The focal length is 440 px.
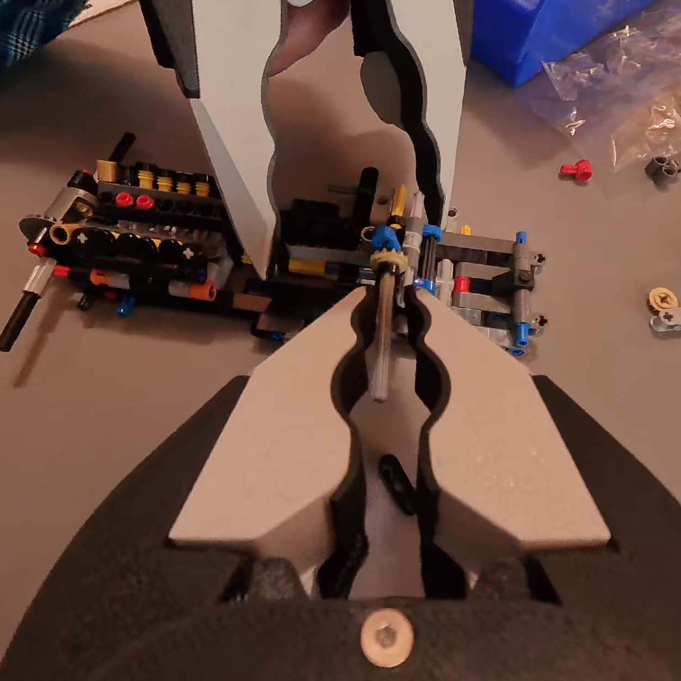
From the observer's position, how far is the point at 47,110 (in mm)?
252

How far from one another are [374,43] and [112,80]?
16.7cm

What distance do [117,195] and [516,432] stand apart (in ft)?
0.57

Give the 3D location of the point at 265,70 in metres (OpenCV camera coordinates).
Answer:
(-0.022, -0.085, 0.141)

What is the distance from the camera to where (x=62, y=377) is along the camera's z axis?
0.19 metres

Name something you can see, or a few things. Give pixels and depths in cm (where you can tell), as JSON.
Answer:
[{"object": "tan gear", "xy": [387, 260], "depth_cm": 14.4}, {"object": "table", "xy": [94, 404], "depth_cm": 18.5}, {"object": "black-grey lego build", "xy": [287, 263]}]

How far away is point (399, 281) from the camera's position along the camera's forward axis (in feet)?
0.49

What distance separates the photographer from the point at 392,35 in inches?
5.86

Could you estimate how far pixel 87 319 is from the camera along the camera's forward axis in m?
0.20

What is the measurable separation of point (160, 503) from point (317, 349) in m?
0.04

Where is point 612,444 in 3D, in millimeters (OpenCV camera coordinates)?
(49, 19, 74)

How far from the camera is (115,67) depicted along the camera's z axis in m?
0.27

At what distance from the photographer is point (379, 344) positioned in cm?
13.7

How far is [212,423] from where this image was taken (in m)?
0.09

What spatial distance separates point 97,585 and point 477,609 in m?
0.05
